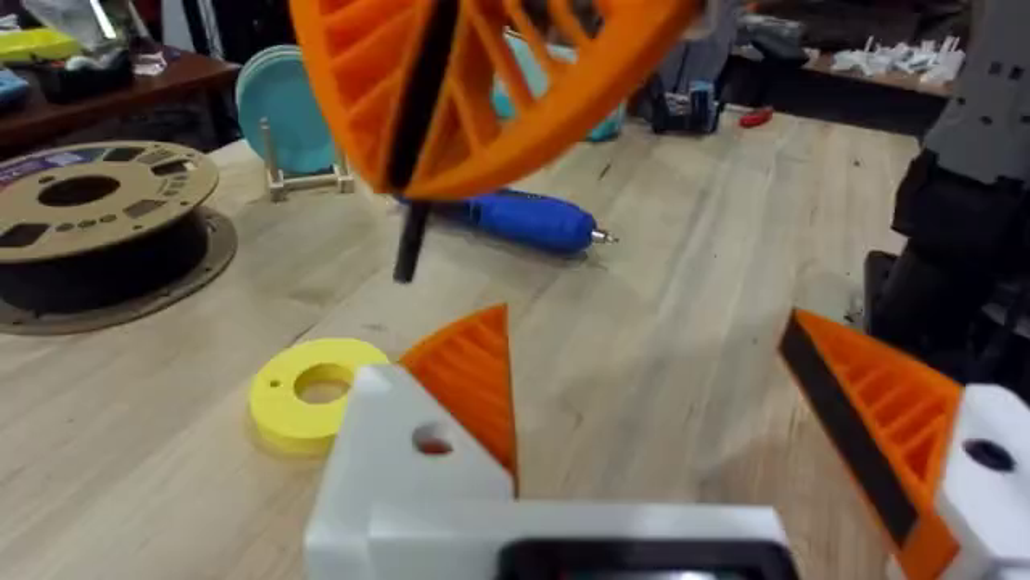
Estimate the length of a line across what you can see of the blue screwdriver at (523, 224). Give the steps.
Actual size: about 4.5 cm
Endpoints: (519, 242), (531, 194)
Size in the image = sqrt((531 - 519)^2 + (242 - 194)^2) = 49 px
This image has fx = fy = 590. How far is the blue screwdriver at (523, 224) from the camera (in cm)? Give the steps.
Depth = focal length * actual size / size in the image = 590 * 4.5 / 49 = 54.2 cm
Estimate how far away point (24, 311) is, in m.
0.434
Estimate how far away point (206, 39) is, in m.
2.468
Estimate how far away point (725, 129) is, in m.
0.808
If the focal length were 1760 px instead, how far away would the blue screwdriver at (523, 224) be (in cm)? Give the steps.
Depth = focal length * actual size / size in the image = 1760 * 4.5 / 49 = 161.6 cm
